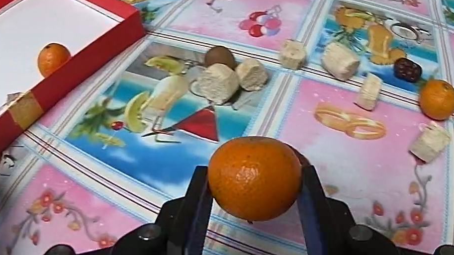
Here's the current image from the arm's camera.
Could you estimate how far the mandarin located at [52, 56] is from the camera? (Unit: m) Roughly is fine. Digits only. 0.21
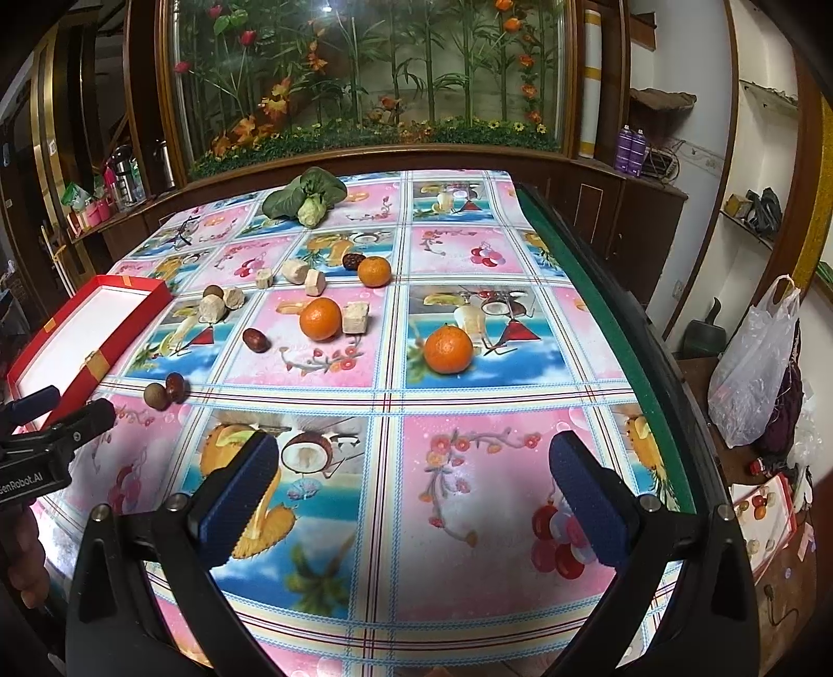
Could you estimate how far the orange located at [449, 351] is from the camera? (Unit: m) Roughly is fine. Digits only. 0.20
